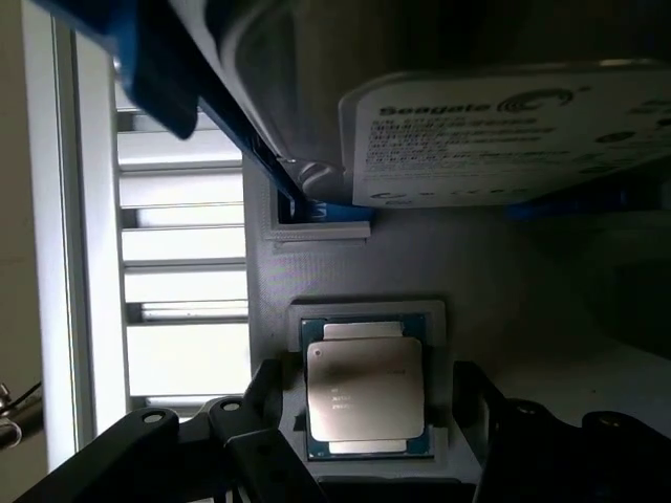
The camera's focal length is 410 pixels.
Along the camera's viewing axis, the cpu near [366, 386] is 15.0cm out.
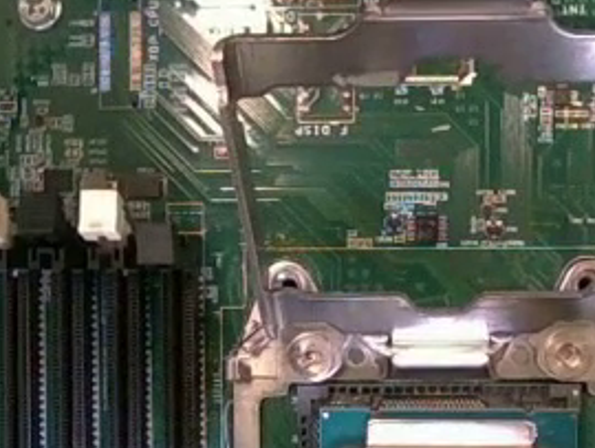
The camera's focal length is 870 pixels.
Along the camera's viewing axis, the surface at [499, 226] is 15.9cm out.
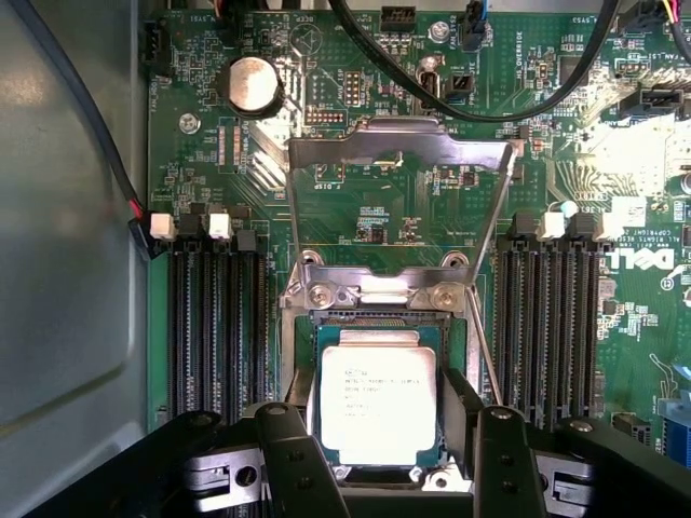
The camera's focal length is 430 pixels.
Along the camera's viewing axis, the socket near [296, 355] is 16.4cm out.
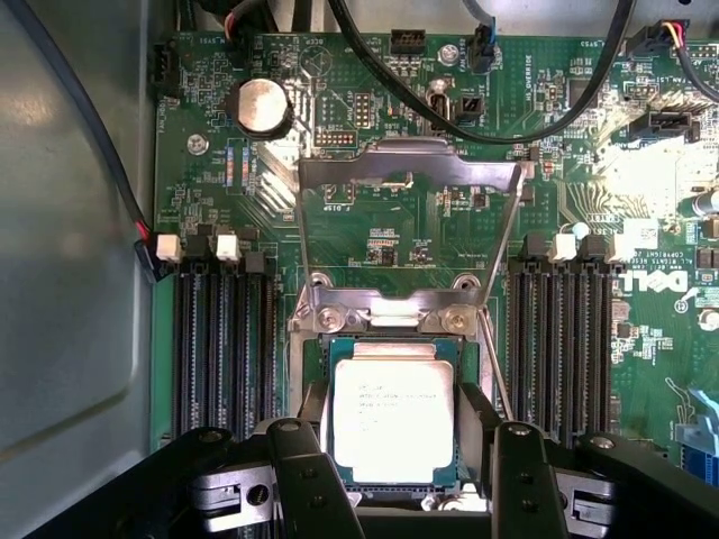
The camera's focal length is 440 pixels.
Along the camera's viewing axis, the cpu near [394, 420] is 13.9cm out.
